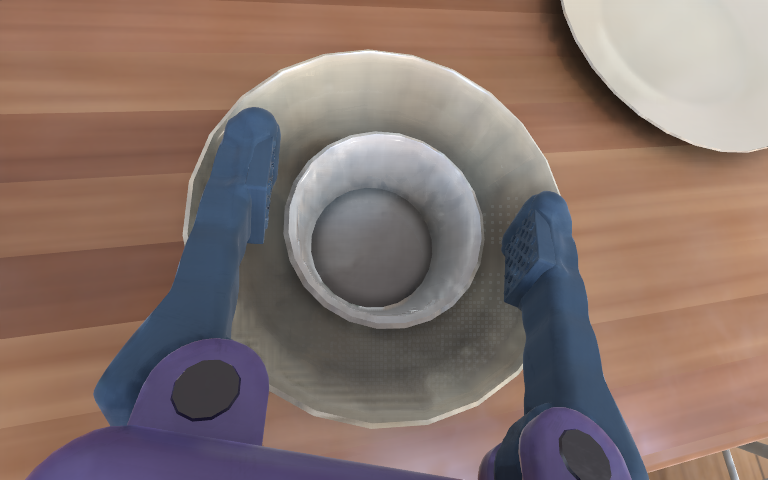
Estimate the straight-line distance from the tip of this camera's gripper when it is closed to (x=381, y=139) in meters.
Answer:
0.031

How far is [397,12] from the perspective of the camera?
0.250 metres

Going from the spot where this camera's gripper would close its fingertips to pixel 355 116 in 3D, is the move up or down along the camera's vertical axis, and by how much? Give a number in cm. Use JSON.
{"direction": "up", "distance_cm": 4.1}

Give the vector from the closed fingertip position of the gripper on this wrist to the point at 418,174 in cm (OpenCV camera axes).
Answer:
(1.0, -1.1, 3.8)

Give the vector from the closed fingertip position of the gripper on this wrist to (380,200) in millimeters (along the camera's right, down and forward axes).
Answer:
(-9, -1, 57)

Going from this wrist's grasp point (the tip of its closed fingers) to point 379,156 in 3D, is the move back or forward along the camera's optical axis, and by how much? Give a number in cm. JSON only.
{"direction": "forward", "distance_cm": 3.1}

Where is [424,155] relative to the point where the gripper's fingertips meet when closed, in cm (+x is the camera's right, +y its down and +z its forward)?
(1.1, -1.7, 2.5)

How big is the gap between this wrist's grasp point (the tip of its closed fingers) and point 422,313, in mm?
51

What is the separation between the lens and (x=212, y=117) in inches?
8.18

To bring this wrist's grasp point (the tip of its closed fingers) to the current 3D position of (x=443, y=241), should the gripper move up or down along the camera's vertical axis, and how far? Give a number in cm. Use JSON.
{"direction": "down", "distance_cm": 2.1}

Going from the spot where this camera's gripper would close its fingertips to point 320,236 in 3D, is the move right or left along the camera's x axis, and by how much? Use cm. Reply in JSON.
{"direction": "left", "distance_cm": 3.9}

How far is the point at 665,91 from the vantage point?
0.903ft

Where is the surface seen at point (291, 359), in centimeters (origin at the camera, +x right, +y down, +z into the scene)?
(-3.5, 4.6, 13.6)

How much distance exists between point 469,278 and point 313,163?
3.12 inches

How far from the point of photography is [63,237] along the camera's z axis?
179 mm

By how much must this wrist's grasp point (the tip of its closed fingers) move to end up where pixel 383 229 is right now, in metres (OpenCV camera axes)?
(-0.007, 0.015, 0.054)

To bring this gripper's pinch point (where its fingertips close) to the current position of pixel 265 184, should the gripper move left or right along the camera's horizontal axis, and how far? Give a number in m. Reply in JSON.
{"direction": "left", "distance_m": 0.038}

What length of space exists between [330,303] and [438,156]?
79 mm

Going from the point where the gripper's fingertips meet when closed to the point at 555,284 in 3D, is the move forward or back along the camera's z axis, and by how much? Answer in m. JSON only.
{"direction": "back", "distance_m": 0.033}

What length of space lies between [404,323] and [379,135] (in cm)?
8.0
